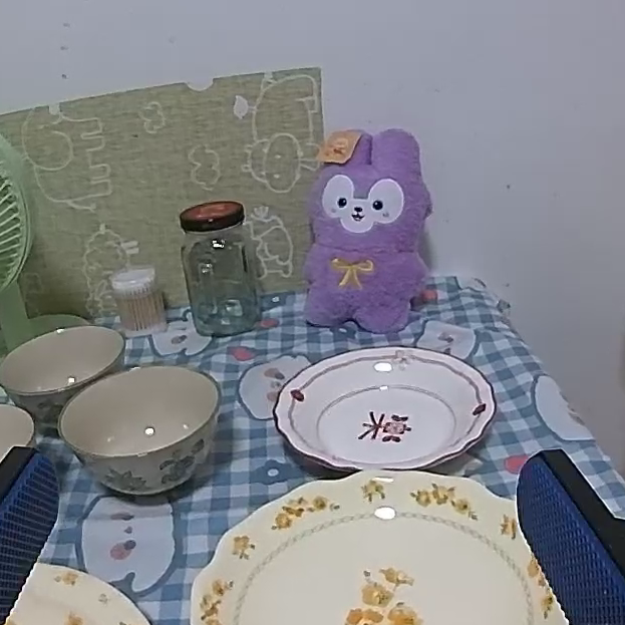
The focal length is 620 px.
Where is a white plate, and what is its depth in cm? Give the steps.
Position in the image: (371, 409)
Opposite edges: (275, 409), (495, 409)
Size in pixels = 495 − 275 = 220 px
True size ≈ 17.7 cm
Depth = focal length × true size ÷ size in pixels = 620 × 17.7 ÷ 220 = 49.9 cm
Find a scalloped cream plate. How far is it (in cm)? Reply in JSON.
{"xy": [377, 622], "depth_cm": 31.6}
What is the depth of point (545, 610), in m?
0.28
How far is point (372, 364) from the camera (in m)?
0.56
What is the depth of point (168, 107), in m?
0.70
